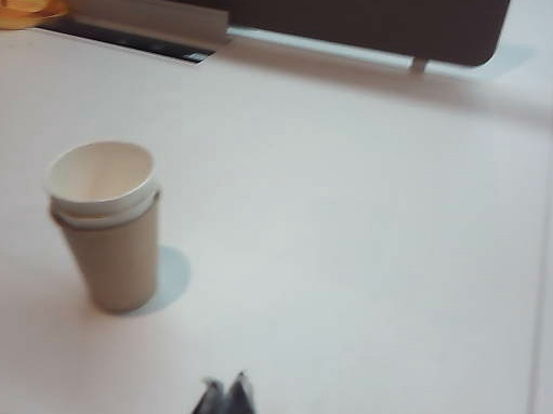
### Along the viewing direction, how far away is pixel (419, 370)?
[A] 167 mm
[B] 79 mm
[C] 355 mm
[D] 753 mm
C

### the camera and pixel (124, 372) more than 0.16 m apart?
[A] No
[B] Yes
B

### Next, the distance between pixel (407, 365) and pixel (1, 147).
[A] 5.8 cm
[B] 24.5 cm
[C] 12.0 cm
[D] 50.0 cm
D

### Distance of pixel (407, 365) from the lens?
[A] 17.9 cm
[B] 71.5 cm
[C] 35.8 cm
C

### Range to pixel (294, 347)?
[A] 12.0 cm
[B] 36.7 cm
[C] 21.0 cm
B

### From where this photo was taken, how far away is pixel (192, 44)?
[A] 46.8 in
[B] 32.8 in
B

